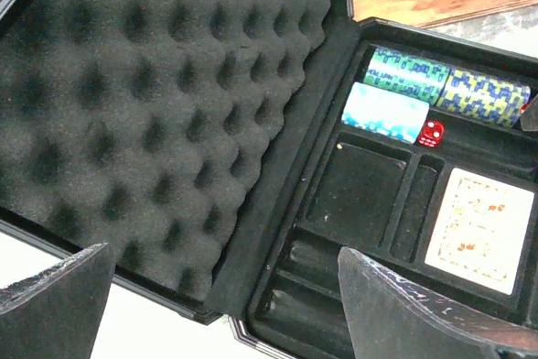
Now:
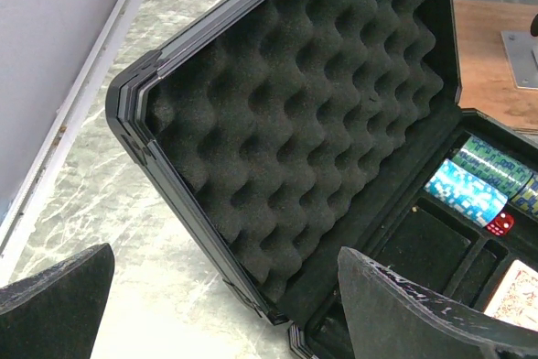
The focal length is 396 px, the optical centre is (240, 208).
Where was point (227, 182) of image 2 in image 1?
[87, 200]
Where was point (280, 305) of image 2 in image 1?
[208, 301]
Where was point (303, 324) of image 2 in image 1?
[239, 313]
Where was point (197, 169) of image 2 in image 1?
[35, 201]
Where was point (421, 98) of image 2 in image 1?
[310, 24]
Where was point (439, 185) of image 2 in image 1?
[355, 113]
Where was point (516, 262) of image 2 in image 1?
[455, 171]
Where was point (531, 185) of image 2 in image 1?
[450, 83]
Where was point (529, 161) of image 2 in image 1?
[445, 57]
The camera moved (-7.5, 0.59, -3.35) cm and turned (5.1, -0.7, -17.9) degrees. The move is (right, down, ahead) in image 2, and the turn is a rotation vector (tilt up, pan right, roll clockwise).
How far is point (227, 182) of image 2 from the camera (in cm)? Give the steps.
Same point in image 1: (87, 200)
Lens distortion: small
Corrected for the turn = (87, 200) rotated by (-5.1, 0.7, 17.9) degrees = (97, 189)
Shift in x = 97 - 227 = -130 px
Pixels from centre = 97 - 240 = -143 px
Depth = (focal length * move right - pixels from centre * move ahead) / shift = (396 * (-7.5) - (-143) * (-3.35)) / (-130) = (-2970 - 479.05) / (-130) = -3449.05 / (-130) = 26.5 cm
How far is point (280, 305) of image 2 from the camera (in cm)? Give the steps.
Same point in image 1: (208, 301)
Lens distortion: small
Corrected for the turn = (208, 301) rotated by (-5.1, 0.7, 17.9) degrees = (179, 324)
Shift in x = 179 - 280 = -101 px
Pixels from centre = 179 - 240 = -61 px
Depth = (focal length * move right - pixels from centre * move ahead) / shift = (396 * (-7.5) - (-61) * (-3.35)) / (-101) = (-2970 - 204.35) / (-101) = -3174.35 / (-101) = 31.4 cm
